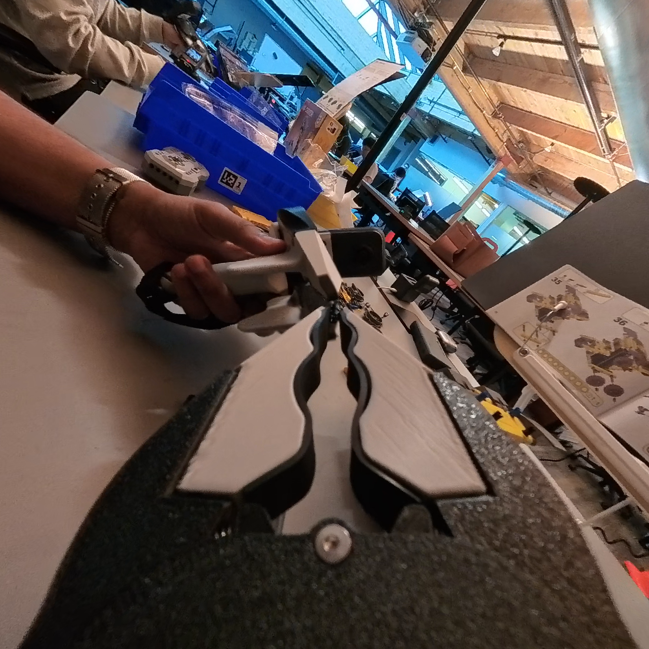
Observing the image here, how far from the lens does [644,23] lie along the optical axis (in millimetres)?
2126

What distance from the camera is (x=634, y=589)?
0.390 metres

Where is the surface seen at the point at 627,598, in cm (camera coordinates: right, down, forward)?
(38.6, 35.1, 36.3)

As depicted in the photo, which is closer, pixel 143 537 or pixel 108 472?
pixel 143 537

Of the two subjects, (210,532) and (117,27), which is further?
(117,27)

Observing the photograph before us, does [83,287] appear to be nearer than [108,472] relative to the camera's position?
No

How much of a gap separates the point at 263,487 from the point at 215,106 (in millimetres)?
747

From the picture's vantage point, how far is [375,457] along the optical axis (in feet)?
0.225

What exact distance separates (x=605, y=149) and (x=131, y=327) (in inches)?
249.05

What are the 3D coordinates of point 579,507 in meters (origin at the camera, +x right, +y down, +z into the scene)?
(2.119, 1.531, 2.426)

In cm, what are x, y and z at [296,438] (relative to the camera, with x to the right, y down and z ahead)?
(-0.6, 2.7, 7.3)

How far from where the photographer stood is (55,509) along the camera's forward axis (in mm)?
143

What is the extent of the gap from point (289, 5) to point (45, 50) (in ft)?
20.305

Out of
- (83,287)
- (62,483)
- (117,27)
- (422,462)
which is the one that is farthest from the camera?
(117,27)

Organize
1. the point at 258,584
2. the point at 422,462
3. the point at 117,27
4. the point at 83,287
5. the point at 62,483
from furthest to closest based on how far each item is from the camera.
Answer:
the point at 117,27 → the point at 83,287 → the point at 62,483 → the point at 422,462 → the point at 258,584

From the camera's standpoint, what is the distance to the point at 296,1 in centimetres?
522.0

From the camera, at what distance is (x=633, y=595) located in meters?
0.377

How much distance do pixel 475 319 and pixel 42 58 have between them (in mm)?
2003

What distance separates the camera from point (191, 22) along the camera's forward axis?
3.744 ft

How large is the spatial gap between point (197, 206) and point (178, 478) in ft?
0.720

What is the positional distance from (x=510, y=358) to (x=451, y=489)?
0.404m

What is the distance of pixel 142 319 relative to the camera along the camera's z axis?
10.10 inches

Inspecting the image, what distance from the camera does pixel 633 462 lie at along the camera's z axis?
26.9 centimetres
